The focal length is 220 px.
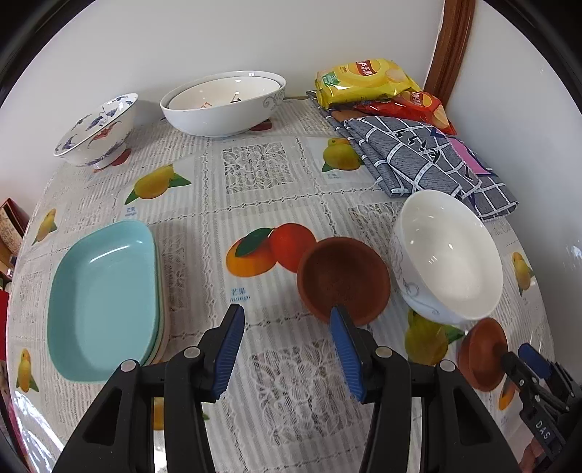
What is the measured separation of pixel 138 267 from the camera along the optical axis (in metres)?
0.170

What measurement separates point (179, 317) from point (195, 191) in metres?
0.143

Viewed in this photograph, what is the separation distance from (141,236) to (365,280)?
0.193 m

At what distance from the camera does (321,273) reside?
0.172m

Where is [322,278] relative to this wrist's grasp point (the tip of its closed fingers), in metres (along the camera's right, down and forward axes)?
(0.027, -0.015, 0.041)

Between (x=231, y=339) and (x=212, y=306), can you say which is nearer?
(x=231, y=339)

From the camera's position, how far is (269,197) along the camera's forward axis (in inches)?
9.10

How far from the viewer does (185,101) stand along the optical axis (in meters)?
0.287

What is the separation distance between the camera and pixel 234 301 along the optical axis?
6.89 inches

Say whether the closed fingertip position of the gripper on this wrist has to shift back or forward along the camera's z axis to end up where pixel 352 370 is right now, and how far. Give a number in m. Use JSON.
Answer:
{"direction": "back", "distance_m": 0.056}

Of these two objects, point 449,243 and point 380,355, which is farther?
point 449,243

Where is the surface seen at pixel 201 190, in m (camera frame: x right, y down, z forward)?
(-0.098, -0.072, 0.234)

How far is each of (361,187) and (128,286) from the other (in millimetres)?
267

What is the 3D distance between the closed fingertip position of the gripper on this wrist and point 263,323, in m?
0.046

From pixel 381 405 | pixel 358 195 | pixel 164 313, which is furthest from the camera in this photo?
pixel 358 195

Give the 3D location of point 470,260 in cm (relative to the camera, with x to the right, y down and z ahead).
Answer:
(18.2, 0.7, 16.8)

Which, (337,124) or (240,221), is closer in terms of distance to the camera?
(240,221)

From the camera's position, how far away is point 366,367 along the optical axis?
2.67 inches

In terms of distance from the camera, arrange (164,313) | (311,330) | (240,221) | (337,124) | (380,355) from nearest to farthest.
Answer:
(380,355), (164,313), (311,330), (240,221), (337,124)

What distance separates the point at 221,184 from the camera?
0.238 metres

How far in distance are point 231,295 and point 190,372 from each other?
4.50 inches

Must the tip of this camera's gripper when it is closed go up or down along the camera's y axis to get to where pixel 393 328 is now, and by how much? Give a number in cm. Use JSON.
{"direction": "down", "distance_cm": 2.9}

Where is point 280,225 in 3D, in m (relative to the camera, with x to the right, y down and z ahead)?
(-0.006, -0.027, 0.213)

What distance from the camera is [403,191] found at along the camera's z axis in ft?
0.735

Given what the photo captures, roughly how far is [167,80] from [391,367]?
509 mm

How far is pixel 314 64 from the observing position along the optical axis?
13.36 inches
